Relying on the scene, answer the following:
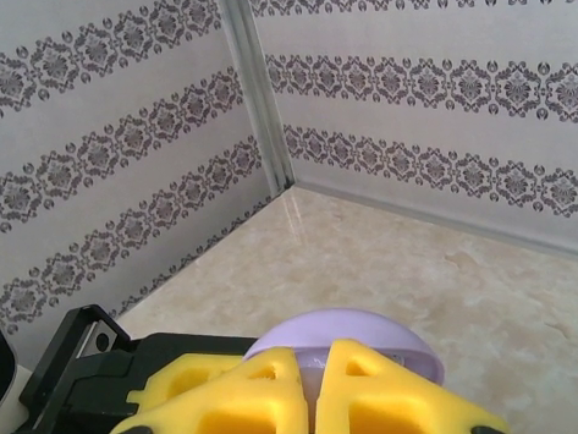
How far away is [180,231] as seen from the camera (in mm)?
837

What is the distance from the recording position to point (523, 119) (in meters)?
0.571

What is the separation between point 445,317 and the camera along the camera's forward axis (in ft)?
1.853

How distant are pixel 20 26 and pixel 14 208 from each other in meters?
0.230

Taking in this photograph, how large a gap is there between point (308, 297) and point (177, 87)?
0.391 meters

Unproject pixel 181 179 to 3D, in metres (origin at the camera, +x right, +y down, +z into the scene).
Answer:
(-0.180, -0.064, 0.813)

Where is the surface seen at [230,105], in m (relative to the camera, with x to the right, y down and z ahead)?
(-0.103, -0.197, 0.848)

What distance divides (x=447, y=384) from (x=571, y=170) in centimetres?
29.9

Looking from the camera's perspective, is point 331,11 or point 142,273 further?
point 142,273

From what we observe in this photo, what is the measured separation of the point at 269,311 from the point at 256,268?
0.327 ft

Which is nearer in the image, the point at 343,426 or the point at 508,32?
the point at 343,426

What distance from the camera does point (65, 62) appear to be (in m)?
0.636

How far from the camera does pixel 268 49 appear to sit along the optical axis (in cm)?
81.4

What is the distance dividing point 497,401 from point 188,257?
1.843 ft

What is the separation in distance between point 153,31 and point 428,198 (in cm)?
49.0

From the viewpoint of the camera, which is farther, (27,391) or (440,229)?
(440,229)

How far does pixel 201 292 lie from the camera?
712mm

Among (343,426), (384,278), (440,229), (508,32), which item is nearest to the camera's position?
(343,426)

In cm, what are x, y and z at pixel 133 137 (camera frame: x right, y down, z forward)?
(-23.5, -12.1, 73.4)

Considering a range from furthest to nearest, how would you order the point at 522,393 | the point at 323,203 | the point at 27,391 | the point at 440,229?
1. the point at 323,203
2. the point at 440,229
3. the point at 522,393
4. the point at 27,391

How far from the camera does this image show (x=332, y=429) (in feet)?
0.211

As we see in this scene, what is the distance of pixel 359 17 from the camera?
65.5 cm

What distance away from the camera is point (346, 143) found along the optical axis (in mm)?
806
